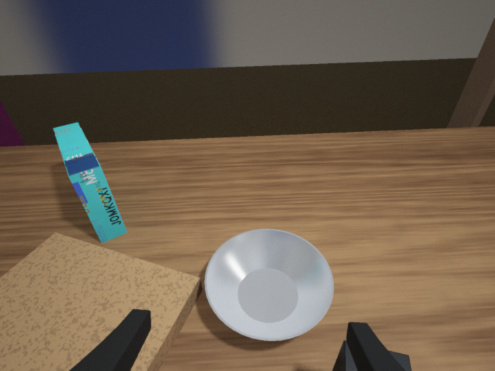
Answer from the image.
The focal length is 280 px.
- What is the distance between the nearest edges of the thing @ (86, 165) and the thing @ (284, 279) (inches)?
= 5.6
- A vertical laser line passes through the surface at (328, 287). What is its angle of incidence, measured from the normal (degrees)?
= 55
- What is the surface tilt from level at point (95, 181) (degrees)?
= 90
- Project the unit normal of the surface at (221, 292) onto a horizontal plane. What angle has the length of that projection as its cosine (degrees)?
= 43
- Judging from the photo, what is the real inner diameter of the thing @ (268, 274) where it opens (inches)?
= 4.7
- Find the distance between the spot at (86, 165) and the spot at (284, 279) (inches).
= 9.8
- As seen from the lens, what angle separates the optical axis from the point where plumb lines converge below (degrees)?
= 53
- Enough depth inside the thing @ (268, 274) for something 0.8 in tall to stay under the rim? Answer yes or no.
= Yes
